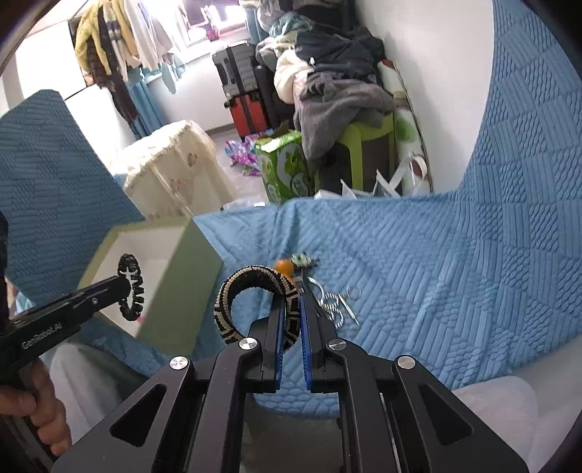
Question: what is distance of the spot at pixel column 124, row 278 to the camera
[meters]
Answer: Approximately 0.144 m.

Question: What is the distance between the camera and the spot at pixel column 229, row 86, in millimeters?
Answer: Roughly 1260 mm.

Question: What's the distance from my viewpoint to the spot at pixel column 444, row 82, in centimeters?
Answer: 37.1 cm or so.

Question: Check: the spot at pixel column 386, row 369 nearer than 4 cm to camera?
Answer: No

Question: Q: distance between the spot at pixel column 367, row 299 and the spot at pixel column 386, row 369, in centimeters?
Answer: Approximately 22.7 cm.

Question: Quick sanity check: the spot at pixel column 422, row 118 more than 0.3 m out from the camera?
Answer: Yes

